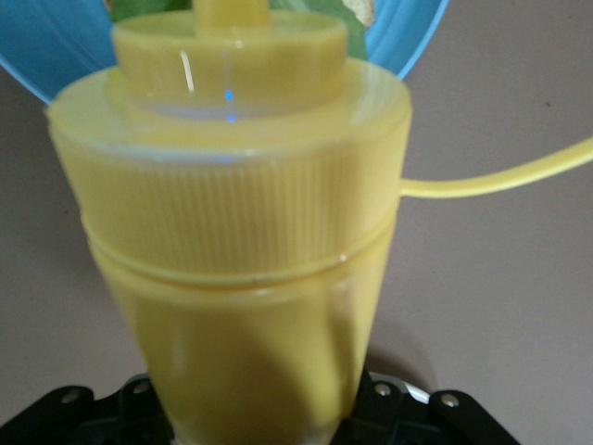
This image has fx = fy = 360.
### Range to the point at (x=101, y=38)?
14.5 cm.

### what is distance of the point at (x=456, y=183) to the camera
20.2 cm.

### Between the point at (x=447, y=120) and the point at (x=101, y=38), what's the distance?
16.8 cm.

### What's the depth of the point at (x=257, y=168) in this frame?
6.5 cm.

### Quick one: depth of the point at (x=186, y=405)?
9.1 cm.

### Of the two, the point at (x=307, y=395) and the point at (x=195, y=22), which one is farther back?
The point at (x=195, y=22).

